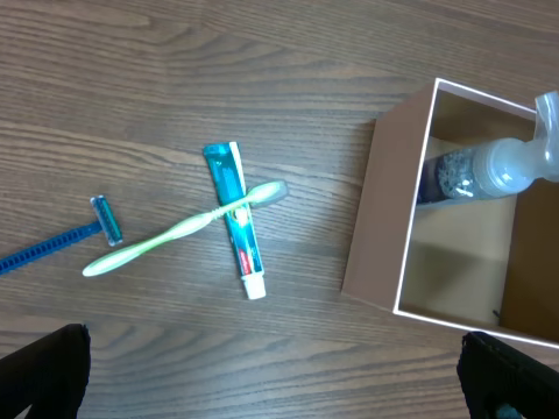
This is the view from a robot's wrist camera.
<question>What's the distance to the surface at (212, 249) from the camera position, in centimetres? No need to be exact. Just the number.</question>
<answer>35</answer>
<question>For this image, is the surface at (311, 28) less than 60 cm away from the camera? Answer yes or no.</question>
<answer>yes</answer>
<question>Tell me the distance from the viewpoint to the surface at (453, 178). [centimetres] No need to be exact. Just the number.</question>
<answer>29</answer>
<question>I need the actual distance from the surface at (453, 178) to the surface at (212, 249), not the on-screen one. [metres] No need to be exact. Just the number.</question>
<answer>0.21</answer>
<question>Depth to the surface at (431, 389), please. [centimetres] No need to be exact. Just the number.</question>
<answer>38</answer>
